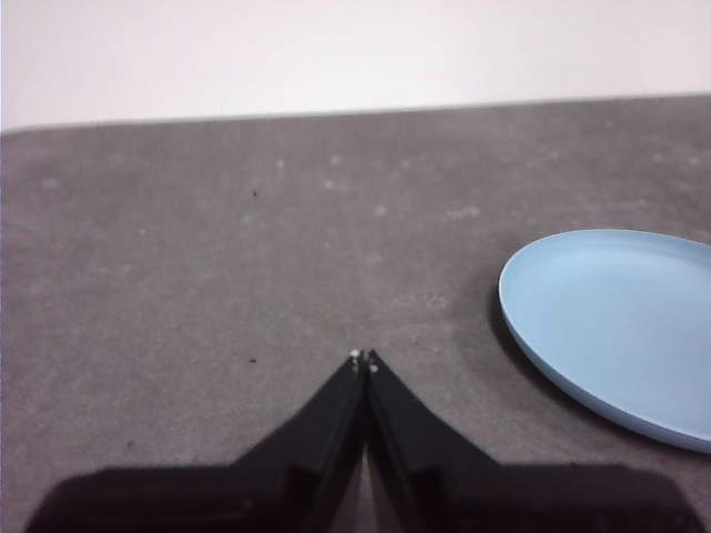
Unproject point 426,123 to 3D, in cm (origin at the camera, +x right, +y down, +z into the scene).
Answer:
(8.7, -20.1, 70.6)

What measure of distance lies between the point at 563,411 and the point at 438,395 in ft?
0.218

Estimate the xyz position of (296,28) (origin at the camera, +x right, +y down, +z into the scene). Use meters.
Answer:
(-0.092, -0.323, 0.684)

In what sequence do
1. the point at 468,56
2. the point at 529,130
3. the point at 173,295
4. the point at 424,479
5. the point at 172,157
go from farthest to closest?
the point at 468,56
the point at 529,130
the point at 172,157
the point at 173,295
the point at 424,479

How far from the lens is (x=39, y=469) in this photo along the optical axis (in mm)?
239

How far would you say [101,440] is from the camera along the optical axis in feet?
0.832

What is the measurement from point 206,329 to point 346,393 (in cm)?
24.3

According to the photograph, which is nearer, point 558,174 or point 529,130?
point 558,174

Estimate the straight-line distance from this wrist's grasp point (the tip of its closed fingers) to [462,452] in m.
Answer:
0.053

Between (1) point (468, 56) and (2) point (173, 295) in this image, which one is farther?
(1) point (468, 56)

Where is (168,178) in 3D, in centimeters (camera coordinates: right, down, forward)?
(-20.7, -9.5, 53.6)

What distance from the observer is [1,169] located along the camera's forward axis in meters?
0.555

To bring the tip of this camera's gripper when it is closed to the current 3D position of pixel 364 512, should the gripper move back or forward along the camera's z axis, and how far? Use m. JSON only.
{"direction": "forward", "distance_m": 0.092}

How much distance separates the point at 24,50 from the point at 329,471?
0.764 m

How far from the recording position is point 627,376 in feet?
0.952

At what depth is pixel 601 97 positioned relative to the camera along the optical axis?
82.3 centimetres

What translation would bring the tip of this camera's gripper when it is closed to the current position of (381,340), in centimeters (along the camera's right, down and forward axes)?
(1.1, 2.0, 18.7)

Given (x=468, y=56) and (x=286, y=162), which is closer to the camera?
(x=286, y=162)

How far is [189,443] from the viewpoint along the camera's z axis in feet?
0.829

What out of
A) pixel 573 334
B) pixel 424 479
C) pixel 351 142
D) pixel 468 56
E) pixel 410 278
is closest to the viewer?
pixel 424 479

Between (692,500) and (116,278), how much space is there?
376 mm

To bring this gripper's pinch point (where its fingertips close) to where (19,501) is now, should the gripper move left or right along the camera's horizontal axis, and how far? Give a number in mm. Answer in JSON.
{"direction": "left", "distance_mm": 154}

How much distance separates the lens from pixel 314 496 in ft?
0.232

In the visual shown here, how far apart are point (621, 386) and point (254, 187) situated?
0.381m

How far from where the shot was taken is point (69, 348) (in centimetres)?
31.0

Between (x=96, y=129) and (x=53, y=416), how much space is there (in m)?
0.521

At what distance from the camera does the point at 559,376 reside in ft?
0.865
